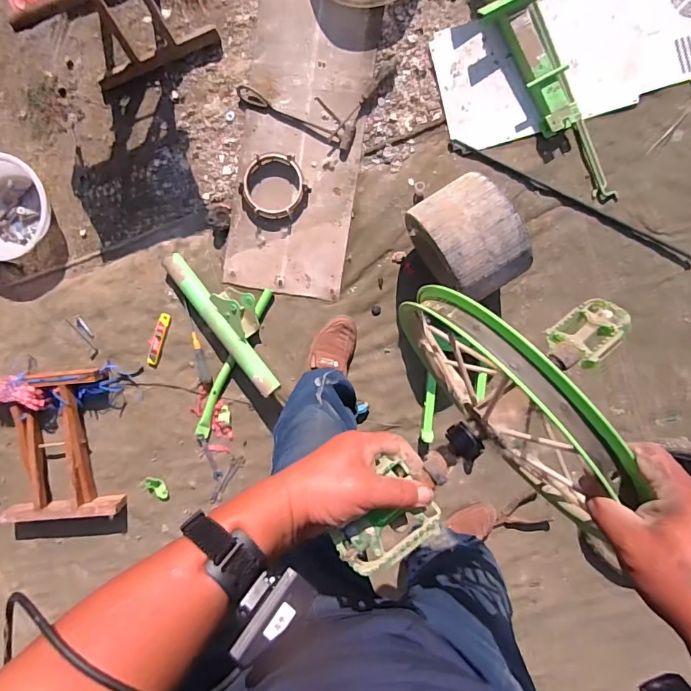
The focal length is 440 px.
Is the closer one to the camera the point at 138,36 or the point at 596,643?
the point at 138,36

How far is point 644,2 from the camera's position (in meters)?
0.994

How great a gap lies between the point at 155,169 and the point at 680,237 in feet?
4.236

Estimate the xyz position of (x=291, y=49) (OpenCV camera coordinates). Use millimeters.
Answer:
(-128, -705, 1016)

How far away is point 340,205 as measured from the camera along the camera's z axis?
107.0 cm

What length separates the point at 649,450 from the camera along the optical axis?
0.331m

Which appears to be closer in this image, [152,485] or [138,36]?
[138,36]

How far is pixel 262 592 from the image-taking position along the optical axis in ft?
1.133

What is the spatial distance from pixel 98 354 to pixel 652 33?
1.554 meters

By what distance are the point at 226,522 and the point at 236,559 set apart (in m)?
0.027

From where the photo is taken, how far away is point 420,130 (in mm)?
1052

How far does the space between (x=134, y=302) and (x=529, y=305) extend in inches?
38.76

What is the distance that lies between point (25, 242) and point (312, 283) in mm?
732

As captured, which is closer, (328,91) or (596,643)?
(328,91)

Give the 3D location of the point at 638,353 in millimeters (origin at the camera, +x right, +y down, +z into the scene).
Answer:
(749, 18, 1146)

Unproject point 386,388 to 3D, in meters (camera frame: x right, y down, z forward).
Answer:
(0.103, 0.105, 1.129)

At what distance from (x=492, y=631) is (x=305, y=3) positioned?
1267mm

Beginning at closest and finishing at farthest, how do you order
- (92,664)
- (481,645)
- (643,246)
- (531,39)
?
1. (92,664)
2. (481,645)
3. (531,39)
4. (643,246)

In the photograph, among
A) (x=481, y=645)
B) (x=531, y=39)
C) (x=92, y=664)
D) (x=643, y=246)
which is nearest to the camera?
(x=92, y=664)

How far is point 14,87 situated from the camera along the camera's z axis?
3.378 ft

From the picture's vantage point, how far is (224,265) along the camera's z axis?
1.093m

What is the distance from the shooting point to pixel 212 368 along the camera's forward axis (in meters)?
1.141

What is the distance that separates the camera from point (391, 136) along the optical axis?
1.054m
